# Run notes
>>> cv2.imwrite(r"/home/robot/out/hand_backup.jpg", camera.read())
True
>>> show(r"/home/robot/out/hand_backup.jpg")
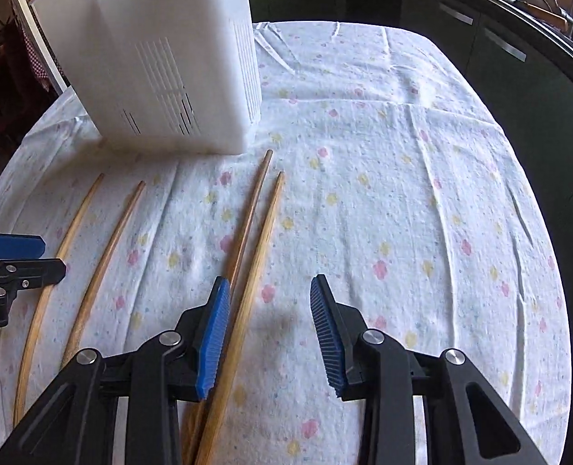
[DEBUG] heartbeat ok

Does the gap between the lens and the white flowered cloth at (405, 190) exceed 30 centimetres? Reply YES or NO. NO
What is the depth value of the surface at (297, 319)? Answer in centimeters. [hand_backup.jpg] ~13.4 centimetres
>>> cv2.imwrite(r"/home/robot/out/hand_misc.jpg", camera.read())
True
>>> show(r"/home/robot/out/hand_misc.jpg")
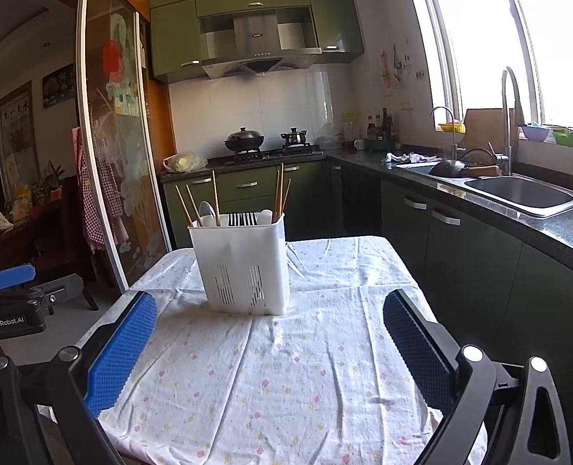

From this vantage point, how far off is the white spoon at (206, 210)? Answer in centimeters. ~45.9 centimetres
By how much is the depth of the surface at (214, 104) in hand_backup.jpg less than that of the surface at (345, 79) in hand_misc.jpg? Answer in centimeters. 218.4 centimetres
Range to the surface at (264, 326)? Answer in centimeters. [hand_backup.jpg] ~13.2 centimetres
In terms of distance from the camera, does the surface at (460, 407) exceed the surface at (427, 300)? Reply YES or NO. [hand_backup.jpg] NO
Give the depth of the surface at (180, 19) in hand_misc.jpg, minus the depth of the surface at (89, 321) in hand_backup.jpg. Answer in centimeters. 151.2 centimetres
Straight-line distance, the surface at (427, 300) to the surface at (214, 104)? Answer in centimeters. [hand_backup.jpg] ~16.3 centimetres
